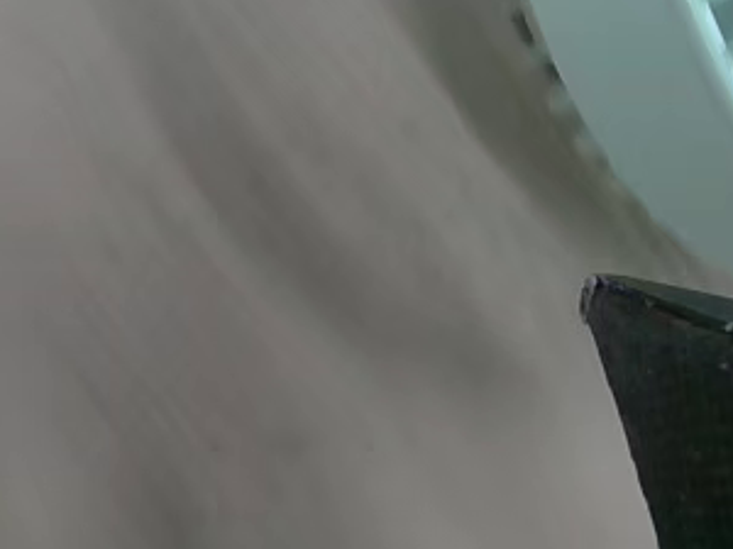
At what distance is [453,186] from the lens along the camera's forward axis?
0.175 metres

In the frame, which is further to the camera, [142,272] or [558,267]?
[558,267]

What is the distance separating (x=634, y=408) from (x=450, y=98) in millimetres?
99

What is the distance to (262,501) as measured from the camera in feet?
0.438

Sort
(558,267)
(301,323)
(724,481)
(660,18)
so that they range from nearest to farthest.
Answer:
(724,481), (660,18), (301,323), (558,267)

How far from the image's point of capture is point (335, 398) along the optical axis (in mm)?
145

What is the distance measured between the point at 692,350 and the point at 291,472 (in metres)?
0.067

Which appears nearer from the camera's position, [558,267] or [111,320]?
[111,320]

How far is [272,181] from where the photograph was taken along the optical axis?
15.6 centimetres

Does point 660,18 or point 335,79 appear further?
point 335,79

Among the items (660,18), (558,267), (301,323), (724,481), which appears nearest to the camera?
(724,481)

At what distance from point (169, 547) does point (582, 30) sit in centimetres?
8.5

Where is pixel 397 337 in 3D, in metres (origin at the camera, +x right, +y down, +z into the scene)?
(0.004, 0.010, 0.155)

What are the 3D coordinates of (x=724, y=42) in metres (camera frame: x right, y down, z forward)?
(0.043, -0.028, 0.123)

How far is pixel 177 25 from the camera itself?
160mm

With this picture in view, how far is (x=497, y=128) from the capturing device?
0.187 m

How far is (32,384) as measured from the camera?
12.4 cm

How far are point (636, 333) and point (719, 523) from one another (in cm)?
2.1

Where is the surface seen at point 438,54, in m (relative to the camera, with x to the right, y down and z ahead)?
(0.013, -0.042, 0.188)

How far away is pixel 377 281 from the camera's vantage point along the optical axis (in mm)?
158

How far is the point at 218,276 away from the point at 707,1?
0.075 m

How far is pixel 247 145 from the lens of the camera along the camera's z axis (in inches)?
6.17
